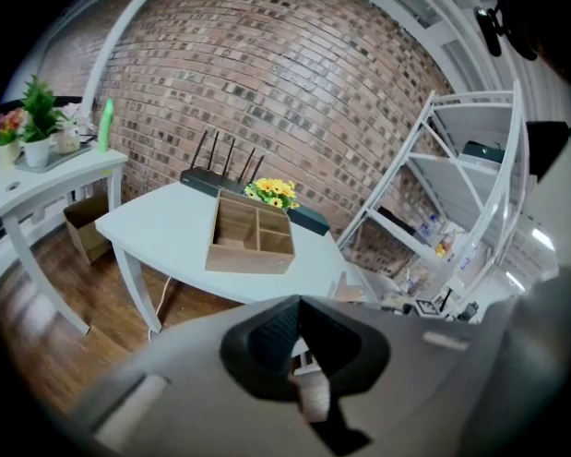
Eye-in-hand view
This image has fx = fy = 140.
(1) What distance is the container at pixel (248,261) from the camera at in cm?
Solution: about 28.1 centimeters
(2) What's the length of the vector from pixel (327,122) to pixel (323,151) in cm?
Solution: about 15.6 centimeters
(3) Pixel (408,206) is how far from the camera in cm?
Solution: about 81.6 centimeters
